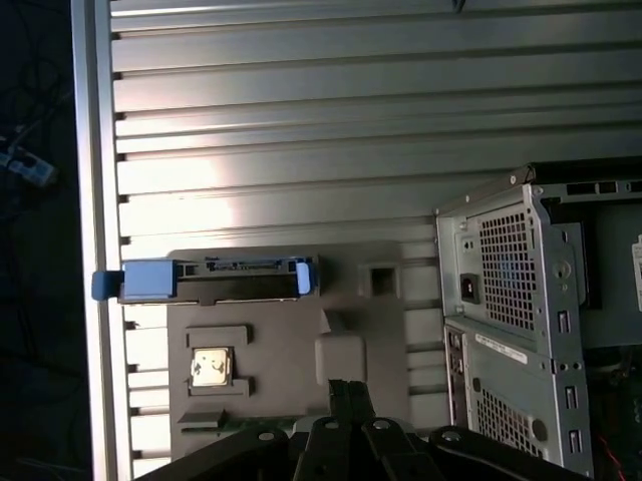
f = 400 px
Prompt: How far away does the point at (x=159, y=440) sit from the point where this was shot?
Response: roughly 36 cm

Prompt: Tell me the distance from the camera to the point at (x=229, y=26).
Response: roughly 38 cm

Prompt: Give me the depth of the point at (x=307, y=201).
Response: roughly 38 cm

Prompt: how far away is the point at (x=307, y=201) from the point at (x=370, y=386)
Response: roughly 18 cm

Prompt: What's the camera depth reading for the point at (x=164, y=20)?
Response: roughly 38 cm

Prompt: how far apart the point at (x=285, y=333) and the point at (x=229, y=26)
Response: roughly 30 cm

